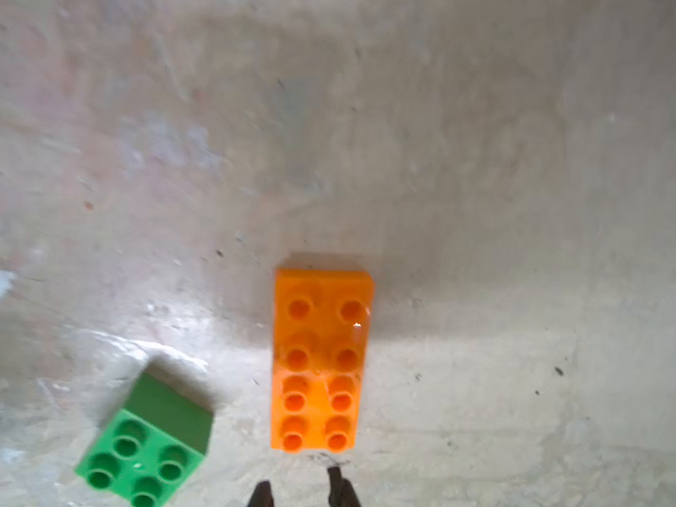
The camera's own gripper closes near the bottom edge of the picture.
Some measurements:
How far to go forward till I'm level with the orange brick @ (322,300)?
~4.0 centimetres
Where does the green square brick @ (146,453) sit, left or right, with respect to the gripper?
left
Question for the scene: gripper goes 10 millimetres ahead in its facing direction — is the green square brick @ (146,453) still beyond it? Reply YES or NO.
YES
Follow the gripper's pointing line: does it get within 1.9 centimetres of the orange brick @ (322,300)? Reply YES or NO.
NO
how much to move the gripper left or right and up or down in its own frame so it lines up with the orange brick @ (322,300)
right 0.6 centimetres, up 3.4 centimetres
